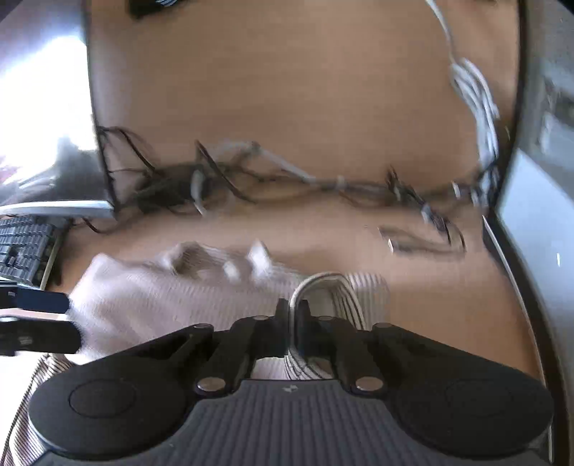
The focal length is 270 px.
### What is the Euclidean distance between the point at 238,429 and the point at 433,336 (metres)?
About 0.184 m.

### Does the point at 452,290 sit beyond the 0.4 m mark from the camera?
No.

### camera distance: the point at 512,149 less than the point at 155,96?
Yes.

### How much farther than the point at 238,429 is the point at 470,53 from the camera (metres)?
About 0.156 m.

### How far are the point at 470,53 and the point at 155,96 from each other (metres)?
About 0.425 m.

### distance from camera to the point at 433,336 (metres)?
About 0.177 m.

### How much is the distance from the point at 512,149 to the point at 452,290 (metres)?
About 0.175 m.

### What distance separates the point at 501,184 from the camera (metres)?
About 0.236 m.

